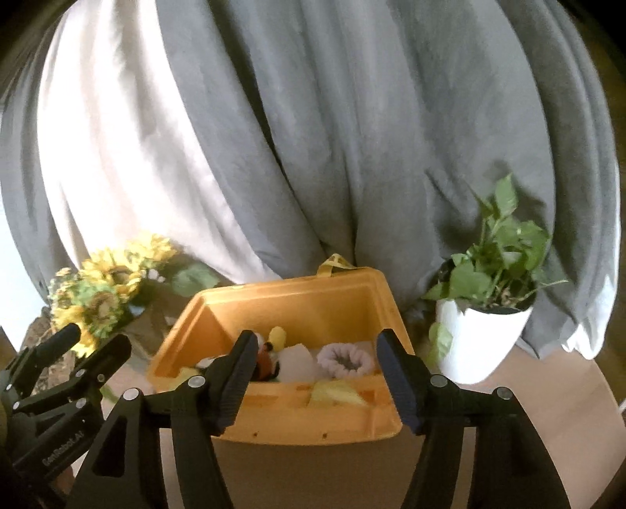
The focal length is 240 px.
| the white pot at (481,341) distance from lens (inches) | 8.7 |
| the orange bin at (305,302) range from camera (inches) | 13.7 |
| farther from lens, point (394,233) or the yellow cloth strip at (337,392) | point (394,233) |
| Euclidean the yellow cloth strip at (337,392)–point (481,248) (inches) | 9.0 |
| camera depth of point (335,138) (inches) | 11.9 |
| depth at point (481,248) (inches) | 9.4 |
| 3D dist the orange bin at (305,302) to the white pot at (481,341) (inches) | 9.6 |
